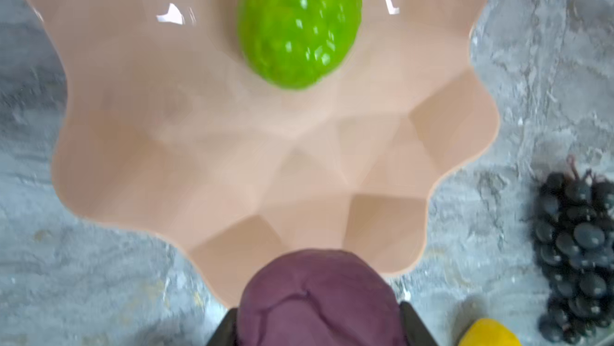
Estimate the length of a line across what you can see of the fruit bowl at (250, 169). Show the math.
Real span ≈ 23.2 cm
Opposite edges: (67, 102), (470, 30)
Span in the image = √((470 - 67)² + (102 - 30)²) = 409 px
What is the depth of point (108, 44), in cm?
15.9
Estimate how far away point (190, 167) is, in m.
0.185
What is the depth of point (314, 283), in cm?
7.8
